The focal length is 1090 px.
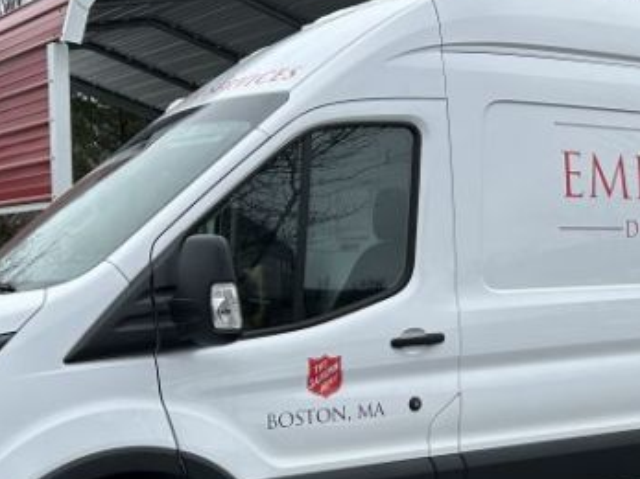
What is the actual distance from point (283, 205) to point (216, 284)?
514mm

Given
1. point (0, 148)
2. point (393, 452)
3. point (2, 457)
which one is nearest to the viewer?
point (2, 457)

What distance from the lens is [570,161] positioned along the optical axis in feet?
15.1

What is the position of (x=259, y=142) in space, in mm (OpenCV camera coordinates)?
(-215, -348, 3980)

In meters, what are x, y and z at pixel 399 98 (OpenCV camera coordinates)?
(0.31, -0.55, 4.29)

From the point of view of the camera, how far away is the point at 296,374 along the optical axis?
394 cm

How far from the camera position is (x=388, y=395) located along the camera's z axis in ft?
13.5

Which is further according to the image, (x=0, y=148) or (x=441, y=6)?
(x=0, y=148)

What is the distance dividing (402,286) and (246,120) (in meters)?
0.86

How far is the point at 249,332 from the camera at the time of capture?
3889 millimetres

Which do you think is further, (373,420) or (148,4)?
(148,4)

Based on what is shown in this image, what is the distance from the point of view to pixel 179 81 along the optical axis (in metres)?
11.3

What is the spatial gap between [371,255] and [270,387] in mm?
654

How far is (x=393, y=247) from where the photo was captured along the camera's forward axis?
4.20 metres

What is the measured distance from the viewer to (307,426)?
156 inches

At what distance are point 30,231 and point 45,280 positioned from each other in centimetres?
79

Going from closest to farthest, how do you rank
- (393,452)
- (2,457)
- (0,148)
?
(2,457), (393,452), (0,148)

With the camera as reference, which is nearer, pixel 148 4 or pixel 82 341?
pixel 82 341

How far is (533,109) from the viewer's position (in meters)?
4.56

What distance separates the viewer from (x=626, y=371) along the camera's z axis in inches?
184

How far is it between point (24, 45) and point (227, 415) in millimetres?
4875

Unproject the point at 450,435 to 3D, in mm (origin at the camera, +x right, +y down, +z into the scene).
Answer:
(516, 775, 4252)

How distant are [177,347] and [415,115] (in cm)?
133
